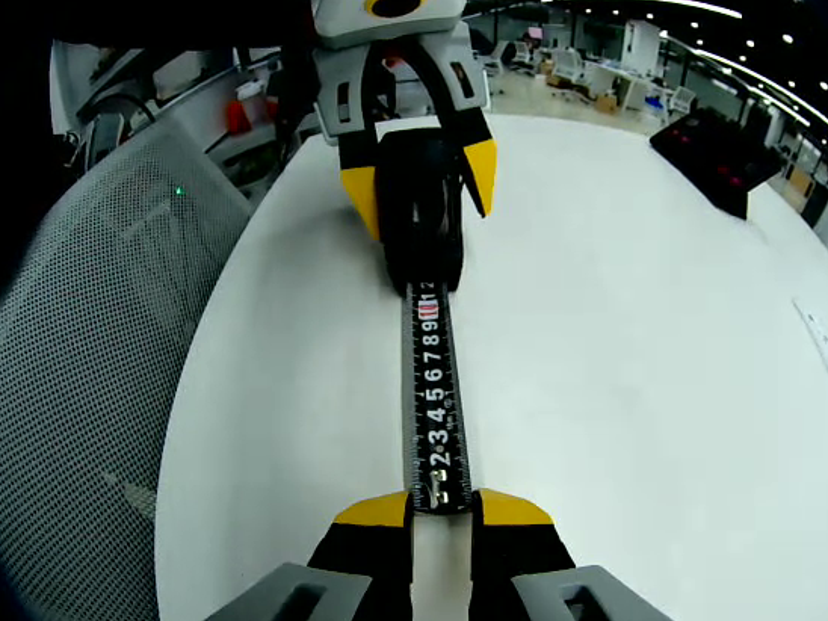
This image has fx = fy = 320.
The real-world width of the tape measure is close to 0.025 metres.
